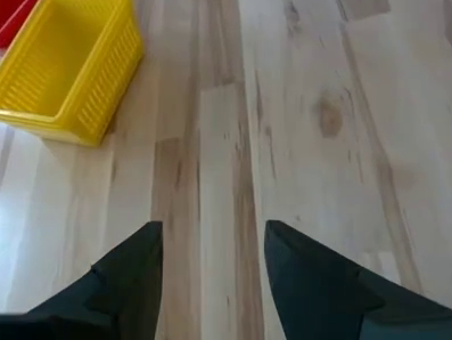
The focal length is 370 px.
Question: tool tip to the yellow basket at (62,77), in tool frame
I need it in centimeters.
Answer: Left by 15.4 cm; up by 1.7 cm; forward by 34.3 cm.

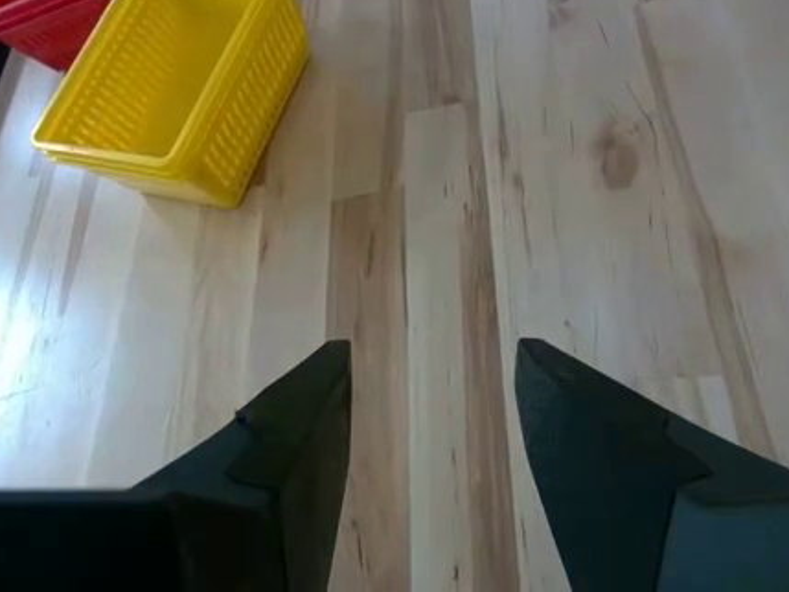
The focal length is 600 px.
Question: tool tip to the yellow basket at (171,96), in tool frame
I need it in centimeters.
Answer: Left by 16.1 cm; up by 2.6 cm; forward by 33.1 cm.

